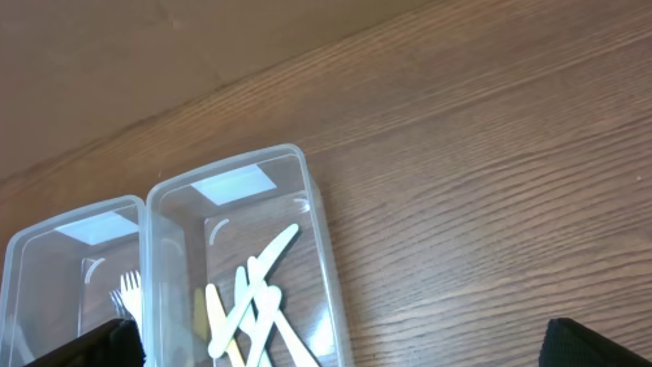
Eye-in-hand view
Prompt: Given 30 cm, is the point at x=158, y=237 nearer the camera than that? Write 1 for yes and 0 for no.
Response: 0

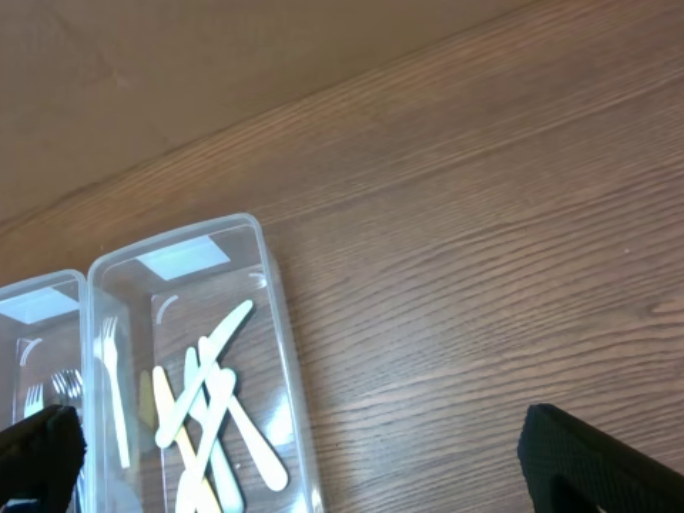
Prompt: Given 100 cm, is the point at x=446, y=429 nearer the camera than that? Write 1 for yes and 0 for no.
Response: 1

